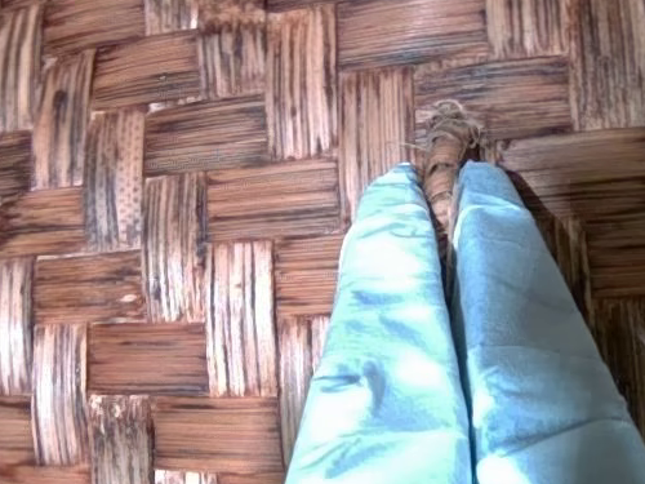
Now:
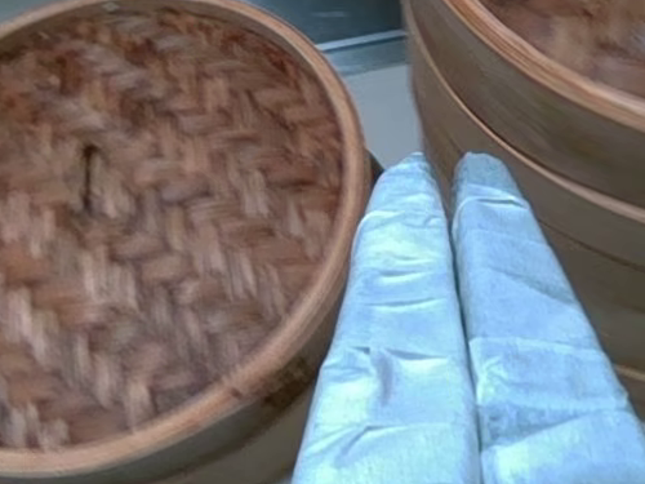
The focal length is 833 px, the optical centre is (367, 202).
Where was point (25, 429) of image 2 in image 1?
out of view
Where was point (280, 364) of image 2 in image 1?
out of view
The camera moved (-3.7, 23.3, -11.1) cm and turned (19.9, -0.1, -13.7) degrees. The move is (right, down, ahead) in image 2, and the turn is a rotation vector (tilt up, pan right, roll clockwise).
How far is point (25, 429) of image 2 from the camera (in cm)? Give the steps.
In image 1: out of view, so can't triangulate
Depth by eye ≈ 35.7 cm
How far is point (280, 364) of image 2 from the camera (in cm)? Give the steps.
In image 1: out of view, so can't triangulate
Depth by eye ≈ 34.7 cm
